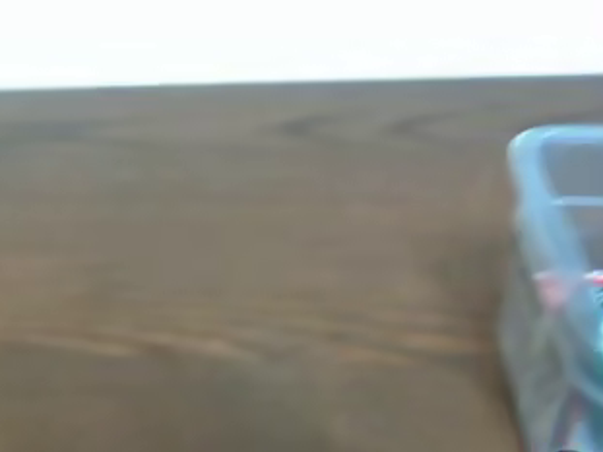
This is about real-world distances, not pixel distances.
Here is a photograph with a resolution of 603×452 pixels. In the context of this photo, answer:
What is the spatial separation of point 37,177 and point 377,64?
31.3 centimetres

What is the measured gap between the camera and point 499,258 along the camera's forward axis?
373 mm

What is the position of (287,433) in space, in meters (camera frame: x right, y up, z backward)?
(-0.006, -0.091, -0.271)

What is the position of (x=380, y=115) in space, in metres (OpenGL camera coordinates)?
(0.062, 0.089, -0.531)

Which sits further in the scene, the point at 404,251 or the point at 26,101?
the point at 26,101

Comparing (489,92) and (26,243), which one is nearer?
(26,243)

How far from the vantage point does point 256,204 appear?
423 mm

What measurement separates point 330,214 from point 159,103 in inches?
9.12

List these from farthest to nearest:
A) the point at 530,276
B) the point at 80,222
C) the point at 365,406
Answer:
the point at 80,222 > the point at 365,406 > the point at 530,276

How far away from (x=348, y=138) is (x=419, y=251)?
14.9 cm

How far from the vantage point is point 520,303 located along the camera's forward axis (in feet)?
0.87

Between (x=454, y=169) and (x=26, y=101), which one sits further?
(x=26, y=101)

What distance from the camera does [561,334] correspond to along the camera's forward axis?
208mm

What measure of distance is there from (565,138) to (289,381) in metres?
0.16

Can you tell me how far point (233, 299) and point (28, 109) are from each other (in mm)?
340

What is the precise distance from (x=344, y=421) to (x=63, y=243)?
21.7 centimetres

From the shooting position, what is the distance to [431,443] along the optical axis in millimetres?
268

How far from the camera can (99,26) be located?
0.57 m

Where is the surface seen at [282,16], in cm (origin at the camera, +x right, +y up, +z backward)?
(-1.9, 18.2, -56.4)

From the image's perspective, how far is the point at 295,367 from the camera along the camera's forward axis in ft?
0.99

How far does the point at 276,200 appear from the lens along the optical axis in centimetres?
42.7

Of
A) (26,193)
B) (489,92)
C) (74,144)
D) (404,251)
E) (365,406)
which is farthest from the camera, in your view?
(489,92)

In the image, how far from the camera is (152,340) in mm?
317
